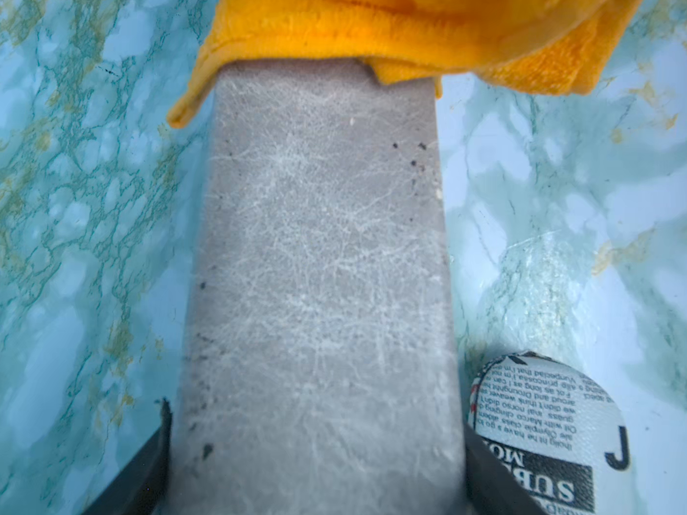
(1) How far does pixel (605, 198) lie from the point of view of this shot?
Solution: 8.2 in
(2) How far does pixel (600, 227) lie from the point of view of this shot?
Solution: 8.1 in
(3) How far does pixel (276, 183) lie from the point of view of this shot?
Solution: 3.3 in
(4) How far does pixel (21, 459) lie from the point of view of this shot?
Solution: 7.8 in
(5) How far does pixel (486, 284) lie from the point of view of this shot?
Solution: 8.0 in
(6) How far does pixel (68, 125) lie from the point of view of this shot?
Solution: 9.1 in
